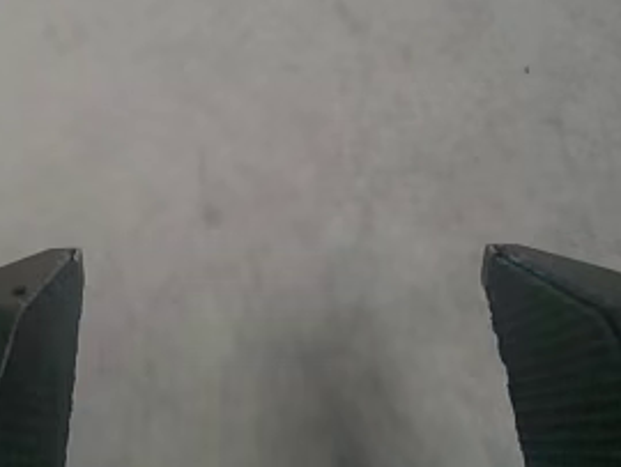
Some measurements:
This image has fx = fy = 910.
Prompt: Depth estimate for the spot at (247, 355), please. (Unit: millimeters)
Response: 126 millimeters.

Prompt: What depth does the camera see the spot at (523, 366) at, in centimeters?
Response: 9.7 centimeters.

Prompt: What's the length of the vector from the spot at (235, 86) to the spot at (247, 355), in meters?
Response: 0.051 meters.

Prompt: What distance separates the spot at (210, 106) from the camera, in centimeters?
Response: 15.2 centimeters.

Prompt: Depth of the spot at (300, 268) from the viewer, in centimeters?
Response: 13.6 centimeters.

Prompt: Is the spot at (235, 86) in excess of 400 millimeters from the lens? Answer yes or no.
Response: No.

